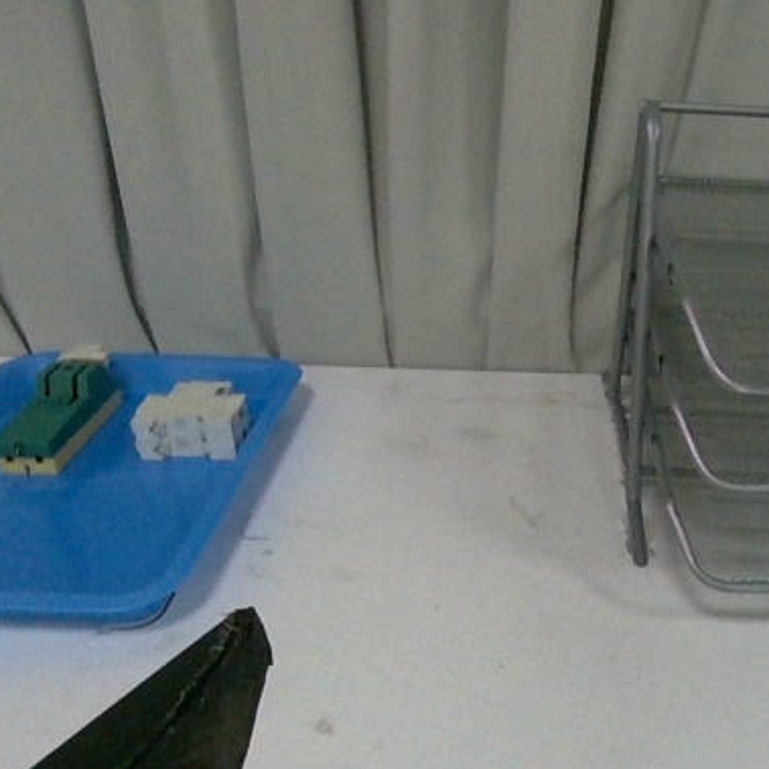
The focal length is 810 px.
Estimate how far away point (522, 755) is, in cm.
40.0
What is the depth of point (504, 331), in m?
0.736
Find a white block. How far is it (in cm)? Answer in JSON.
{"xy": [189, 421], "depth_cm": 61.0}
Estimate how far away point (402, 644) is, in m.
0.463
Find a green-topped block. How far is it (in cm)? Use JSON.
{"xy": [57, 412], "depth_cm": 62.1}
